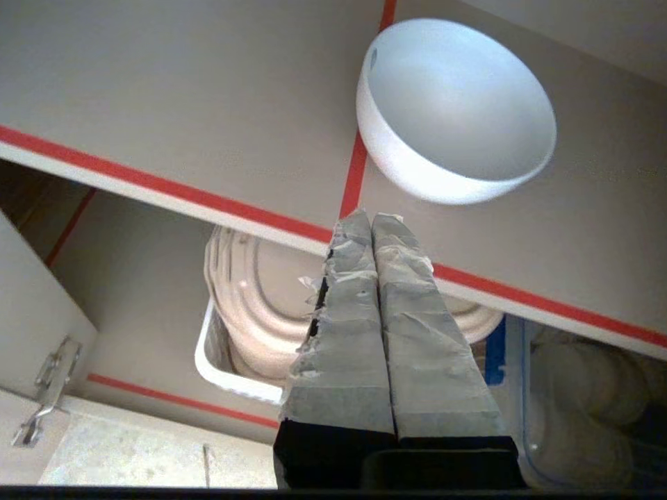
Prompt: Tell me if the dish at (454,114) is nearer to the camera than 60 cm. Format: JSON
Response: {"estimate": true}

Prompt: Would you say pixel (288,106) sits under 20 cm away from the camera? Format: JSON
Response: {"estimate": false}

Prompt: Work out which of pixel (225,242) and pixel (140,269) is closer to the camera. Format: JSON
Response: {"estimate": "pixel (225,242)"}

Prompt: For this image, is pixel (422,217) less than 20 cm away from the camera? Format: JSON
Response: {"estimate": false}

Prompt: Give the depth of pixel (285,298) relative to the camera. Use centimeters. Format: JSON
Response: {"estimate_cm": 34.3}

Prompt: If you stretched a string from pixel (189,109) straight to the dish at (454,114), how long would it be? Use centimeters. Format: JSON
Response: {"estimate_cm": 16.6}

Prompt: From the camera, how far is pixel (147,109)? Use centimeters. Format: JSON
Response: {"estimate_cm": 26.2}

